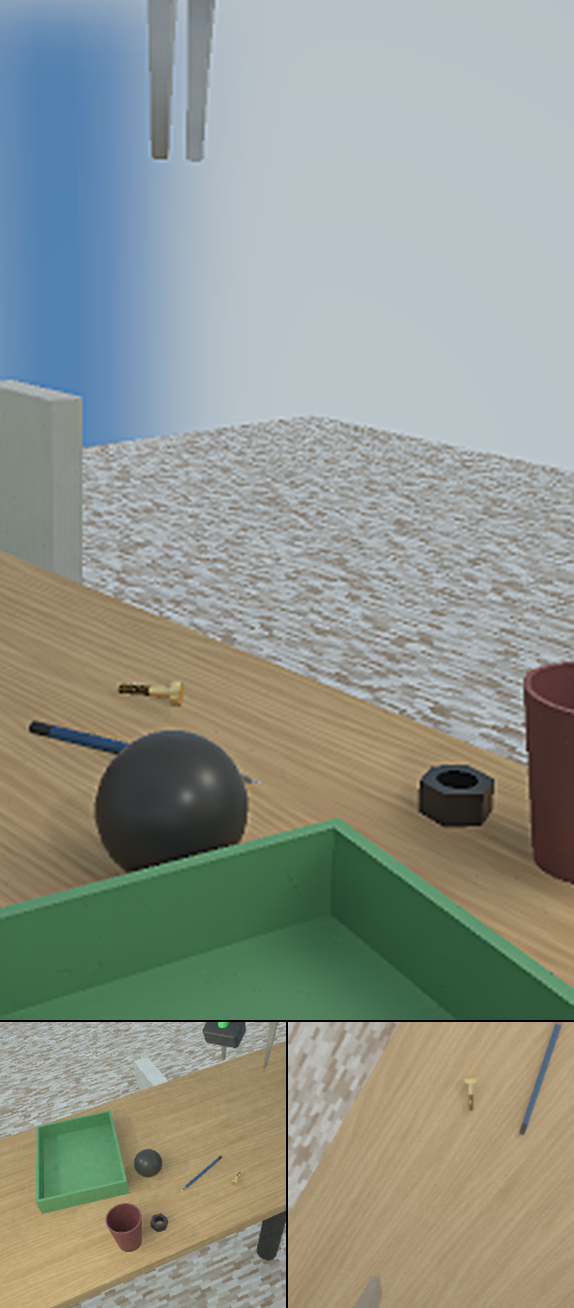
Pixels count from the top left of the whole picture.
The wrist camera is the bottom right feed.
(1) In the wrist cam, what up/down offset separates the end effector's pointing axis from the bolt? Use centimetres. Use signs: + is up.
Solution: 0.5
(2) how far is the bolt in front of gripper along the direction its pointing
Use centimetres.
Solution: 29.0
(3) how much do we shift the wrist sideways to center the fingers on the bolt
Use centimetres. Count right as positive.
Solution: -0.6
